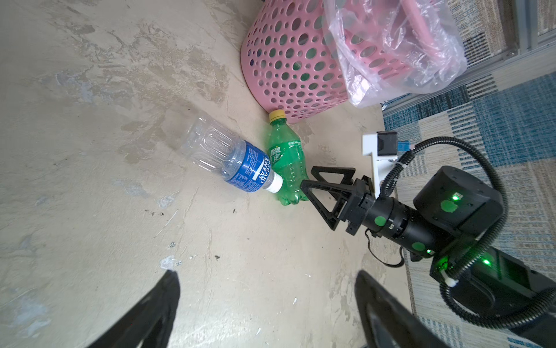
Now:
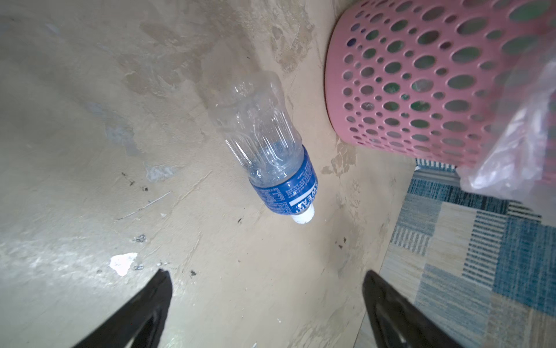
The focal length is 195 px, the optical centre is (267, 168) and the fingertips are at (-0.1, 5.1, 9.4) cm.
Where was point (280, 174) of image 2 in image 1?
[235, 164]
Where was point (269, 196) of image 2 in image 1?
[238, 182]
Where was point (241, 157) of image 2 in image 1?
[208, 167]
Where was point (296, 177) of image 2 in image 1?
[246, 160]
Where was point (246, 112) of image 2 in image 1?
[193, 140]
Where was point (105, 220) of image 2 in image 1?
[147, 240]
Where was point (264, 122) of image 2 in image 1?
[206, 140]
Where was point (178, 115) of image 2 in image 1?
[162, 164]
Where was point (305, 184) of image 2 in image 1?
[255, 162]
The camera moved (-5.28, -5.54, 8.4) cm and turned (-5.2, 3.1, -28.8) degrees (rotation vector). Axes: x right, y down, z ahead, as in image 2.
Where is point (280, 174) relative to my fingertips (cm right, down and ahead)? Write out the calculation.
In image 1: (235, 164)
Lens distortion: small
Corrected for the turn = (235, 164) rotated by (5.2, -3.1, 28.8) degrees = (235, 129)
Disparity in x = 235 - 280 = -45 px
Pixels from centre = 235 - 267 = -32 px
Depth = (focal length * move right - pixels from centre * move ahead) / disparity = (195 * (-5.28) - (-32) * 8.4) / (-45) = (-1029.6 - (-268.8)) / (-45) = -760.8 / (-45) = 16.9 cm
Right of the camera = (x - centre x) * depth / focal length = (280 - 267) * 16.9 / 195 = 1.1 cm
Down from the camera = (y - centre y) * depth / focal length = (174 - 168) * 16.9 / 195 = 0.5 cm
From the fingertips = (right, down, depth) - fingertips = (1.1, 0.5, 16.9) - (-0.1, 5.1, 9.4) = (1.2, -4.6, 7.5) cm
Between the fingers? no
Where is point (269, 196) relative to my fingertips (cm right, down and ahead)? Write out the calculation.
In image 1: (238, 182)
Lens distortion: small
Corrected for the turn = (238, 182) rotated by (5.2, -3.1, 28.8) degrees = (229, 147)
Disparity in y = 147 - 196 = -49 px
Pixels from centre = 147 - 168 = -21 px
Depth = (focal length * move down - pixels from centre * move ahead) / disparity = (195 * (-5.54) - (-21) * 8.4) / (-49) = (-1080.3 - (-176.4)) / (-49) = -903.9 / (-49) = 18.4 cm
Right of the camera = (x - centre x) * depth / focal length = (269 - 267) * 18.4 / 195 = 0.2 cm
Down from the camera = (y - centre y) * depth / focal length = (196 - 168) * 18.4 / 195 = 2.6 cm
From the fingertips = (right, down, depth) - fingertips = (0.2, 2.6, 18.4) - (-0.1, 5.1, 9.4) = (0.3, -2.5, 9.0) cm
Between the fingers? no
